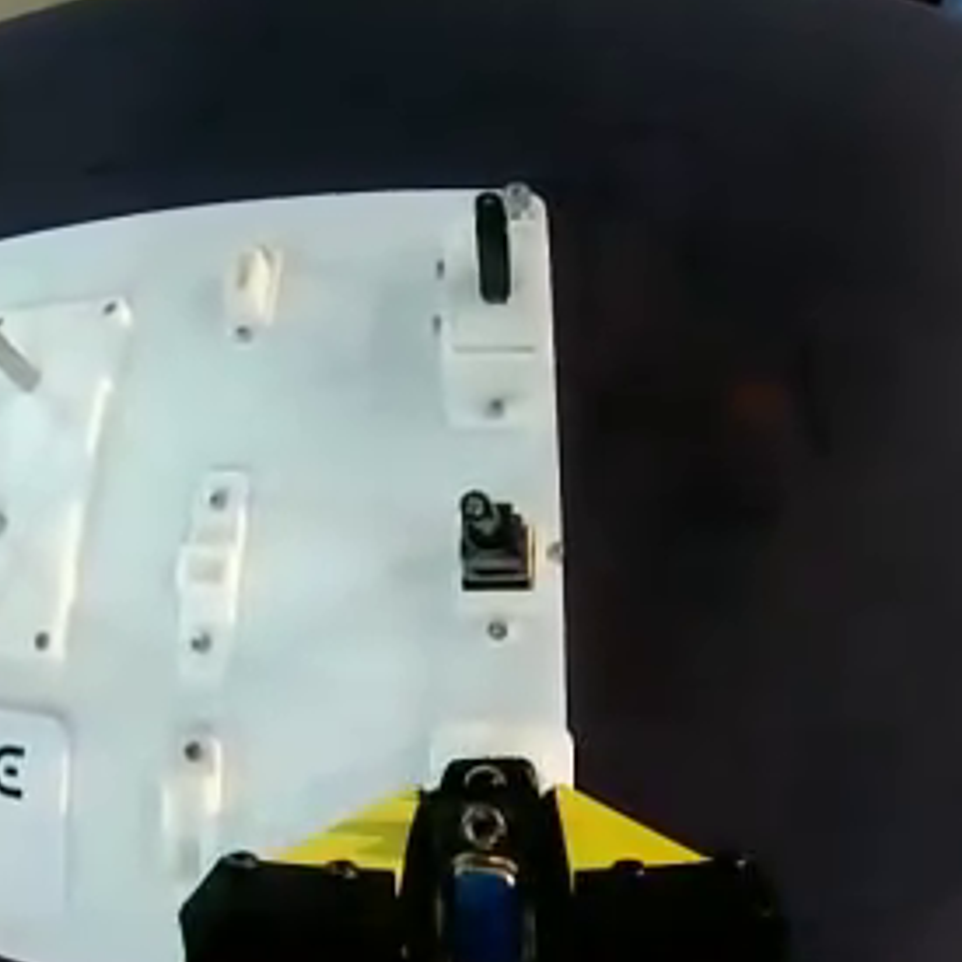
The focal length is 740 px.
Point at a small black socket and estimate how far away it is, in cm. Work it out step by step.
Location: (494, 543)
Edge pixels: (496, 501), (496, 589)
Span in the image = 589 - 501 = 88 px
Real span: about 2.0 cm
Depth = focal length * real span / span in the image = 740 * 2.0 / 88 = 16.8 cm
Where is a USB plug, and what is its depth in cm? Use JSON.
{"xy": [470, 921], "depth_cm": 8.5}
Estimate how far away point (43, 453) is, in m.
0.196
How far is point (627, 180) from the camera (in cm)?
24.6
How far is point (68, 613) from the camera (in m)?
0.183
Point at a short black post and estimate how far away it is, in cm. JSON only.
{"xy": [491, 246], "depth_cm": 17.5}
